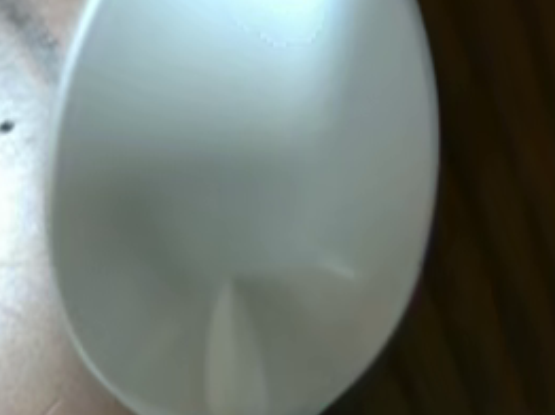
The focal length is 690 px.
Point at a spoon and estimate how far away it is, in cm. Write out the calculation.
Pixel: (248, 145)
Edges: (49, 222), (422, 256)
Size in pixels = sqrt((422 - 49)**2 + (256 - 222)**2) = 375 px
True size ~ 4.3 cm
Distance = focal length * true size / size in pixels = 690 * 4.3 / 375 = 7.9 cm
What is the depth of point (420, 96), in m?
0.072
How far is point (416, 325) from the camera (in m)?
0.086
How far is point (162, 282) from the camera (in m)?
0.082
